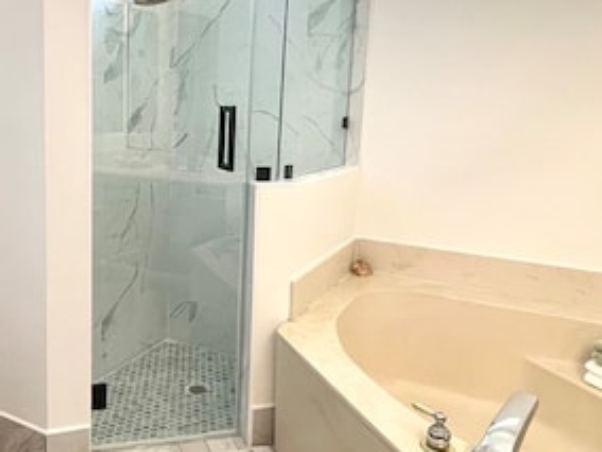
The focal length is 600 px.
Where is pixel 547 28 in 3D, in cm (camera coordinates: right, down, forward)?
(94, -78, 250)

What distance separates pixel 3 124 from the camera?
1.85m

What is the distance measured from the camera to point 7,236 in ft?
6.35

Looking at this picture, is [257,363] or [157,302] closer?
[257,363]

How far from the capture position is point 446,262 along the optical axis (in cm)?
279

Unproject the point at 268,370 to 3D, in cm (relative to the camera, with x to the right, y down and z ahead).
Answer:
(-14, 55, 235)

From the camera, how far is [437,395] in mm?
2652

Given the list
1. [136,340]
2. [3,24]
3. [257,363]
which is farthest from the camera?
[136,340]

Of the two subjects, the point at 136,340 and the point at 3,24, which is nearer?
the point at 3,24

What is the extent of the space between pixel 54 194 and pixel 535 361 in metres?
1.92

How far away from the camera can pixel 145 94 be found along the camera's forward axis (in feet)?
8.75

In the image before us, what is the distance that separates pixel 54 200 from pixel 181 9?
4.35 ft

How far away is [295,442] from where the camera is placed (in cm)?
218

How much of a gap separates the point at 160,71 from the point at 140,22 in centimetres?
23

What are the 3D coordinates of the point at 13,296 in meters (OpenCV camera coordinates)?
(-1.01, 0.25, 1.97)

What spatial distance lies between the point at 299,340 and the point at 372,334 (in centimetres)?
52

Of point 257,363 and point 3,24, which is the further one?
point 257,363

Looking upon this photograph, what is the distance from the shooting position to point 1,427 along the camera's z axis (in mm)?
2092

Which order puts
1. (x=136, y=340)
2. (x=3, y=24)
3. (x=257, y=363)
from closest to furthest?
(x=3, y=24)
(x=257, y=363)
(x=136, y=340)

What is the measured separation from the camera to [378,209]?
285cm

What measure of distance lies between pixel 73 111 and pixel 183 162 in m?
0.96

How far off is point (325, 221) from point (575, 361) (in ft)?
3.52

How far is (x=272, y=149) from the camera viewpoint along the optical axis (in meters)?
2.47
